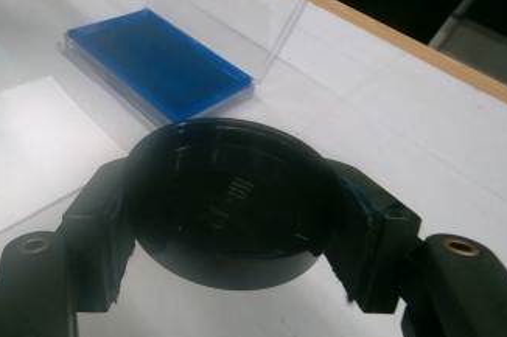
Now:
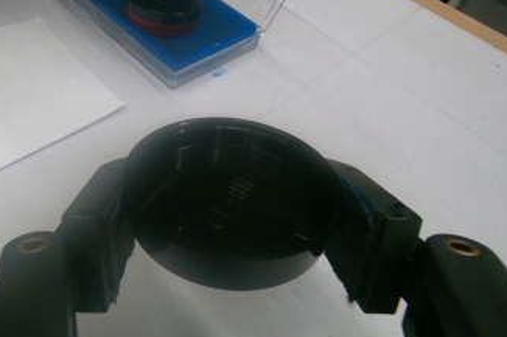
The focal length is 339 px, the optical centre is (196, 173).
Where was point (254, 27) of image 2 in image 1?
[249, 79]
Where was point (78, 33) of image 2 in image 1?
[87, 89]
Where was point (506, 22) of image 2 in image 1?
[489, 56]
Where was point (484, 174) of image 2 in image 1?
[474, 213]
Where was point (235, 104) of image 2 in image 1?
hidden
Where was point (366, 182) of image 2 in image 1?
on the gripper
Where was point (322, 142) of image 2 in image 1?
hidden
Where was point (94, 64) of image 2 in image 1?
[101, 118]
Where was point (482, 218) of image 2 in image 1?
hidden
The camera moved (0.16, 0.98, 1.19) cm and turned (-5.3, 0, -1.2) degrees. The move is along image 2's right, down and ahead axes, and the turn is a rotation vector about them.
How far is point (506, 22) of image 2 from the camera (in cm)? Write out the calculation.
Same point in image 1: (489, 56)
Lens distortion: small
Without the rotation = (489, 56) rotated by (5.3, 0, 1.2) degrees = (503, 26)
Parallax in y = 26 − 22 = 4 px, too small to triangulate
Depth by eye ≈ 126.2 cm
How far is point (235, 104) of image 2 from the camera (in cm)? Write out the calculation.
Same point in image 1: hidden, so can't triangulate
Depth by eye ≈ 21.8 cm
